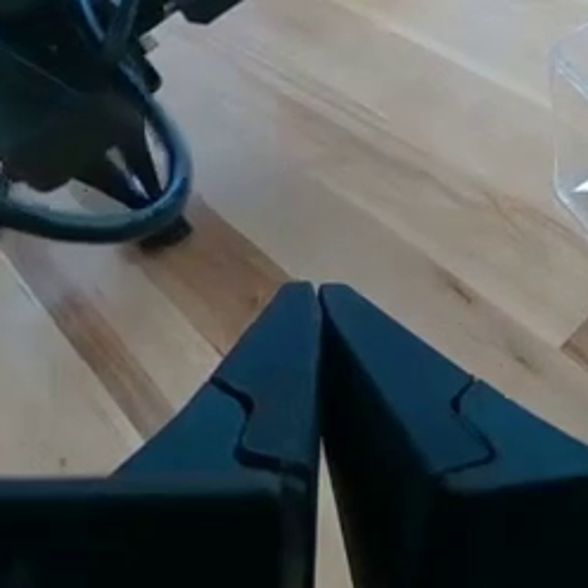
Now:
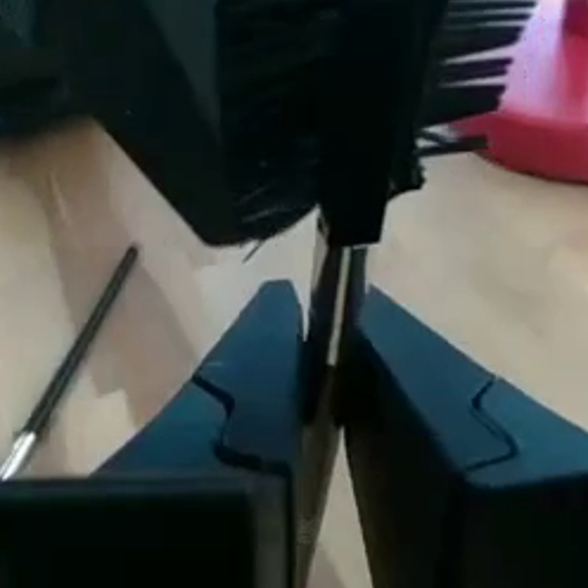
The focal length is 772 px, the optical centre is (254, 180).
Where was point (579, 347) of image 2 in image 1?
[348, 43]
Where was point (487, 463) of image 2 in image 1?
on the gripper
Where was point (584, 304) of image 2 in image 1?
[348, 16]
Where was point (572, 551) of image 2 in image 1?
on the gripper
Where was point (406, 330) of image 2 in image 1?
on the gripper
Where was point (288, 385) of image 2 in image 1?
on the gripper
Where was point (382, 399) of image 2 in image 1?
on the gripper
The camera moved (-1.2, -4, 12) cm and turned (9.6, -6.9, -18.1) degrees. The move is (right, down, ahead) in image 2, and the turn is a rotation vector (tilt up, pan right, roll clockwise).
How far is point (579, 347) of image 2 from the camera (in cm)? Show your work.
Match in image 1: (348, 43)
Lens distortion: small
Without the rotation = (348, 43) rotated by (-9.6, 6.9, 18.1) degrees = (460, 221)
Shift in y = 221 - 347 = -126 px
Pixels from centre = 221 - 180 = 41 px
Depth = (focal length · move down - pixels from centre · move ahead) / shift = (772 · (-4) - 41 · 12) / (-126) = (-3088 - 492) / (-126) = -3580 / (-126) = 28.4 cm
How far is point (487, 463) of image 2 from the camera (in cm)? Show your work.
Match in image 1: it moves with the camera, so can't triangulate
Depth by eye ≈ 6.0 cm
